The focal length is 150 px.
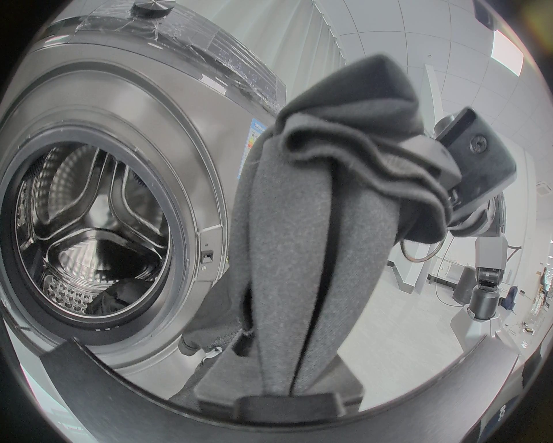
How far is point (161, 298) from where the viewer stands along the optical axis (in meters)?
0.205

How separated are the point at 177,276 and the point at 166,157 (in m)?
0.173

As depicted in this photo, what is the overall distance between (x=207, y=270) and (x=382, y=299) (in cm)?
143.4

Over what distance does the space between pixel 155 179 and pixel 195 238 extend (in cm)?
10.5

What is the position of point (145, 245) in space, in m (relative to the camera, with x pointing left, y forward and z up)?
(0.406, 0.367, -0.076)

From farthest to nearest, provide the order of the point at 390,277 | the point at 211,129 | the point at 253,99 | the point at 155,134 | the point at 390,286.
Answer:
the point at 390,277, the point at 390,286, the point at 253,99, the point at 211,129, the point at 155,134

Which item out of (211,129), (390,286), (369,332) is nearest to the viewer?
(211,129)

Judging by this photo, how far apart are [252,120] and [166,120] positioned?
137mm

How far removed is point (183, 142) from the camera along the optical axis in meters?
0.159

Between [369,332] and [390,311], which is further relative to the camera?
[390,311]

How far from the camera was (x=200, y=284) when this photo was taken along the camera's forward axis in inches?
9.30

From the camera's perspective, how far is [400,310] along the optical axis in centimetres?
85.8

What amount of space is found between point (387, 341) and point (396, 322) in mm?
254

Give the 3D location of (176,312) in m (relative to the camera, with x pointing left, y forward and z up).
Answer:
(0.174, 0.205, -0.159)

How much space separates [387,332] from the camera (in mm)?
635

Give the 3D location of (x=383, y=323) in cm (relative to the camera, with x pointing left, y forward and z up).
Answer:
(-69.2, 72.0, -66.4)

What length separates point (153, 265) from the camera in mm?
405

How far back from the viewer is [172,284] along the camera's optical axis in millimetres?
196

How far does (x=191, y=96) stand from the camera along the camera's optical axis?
0.449 ft

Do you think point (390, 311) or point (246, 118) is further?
point (390, 311)

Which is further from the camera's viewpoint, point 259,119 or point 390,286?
point 390,286

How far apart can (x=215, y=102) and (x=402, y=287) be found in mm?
1998

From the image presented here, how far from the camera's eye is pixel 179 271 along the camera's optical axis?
19.9 centimetres
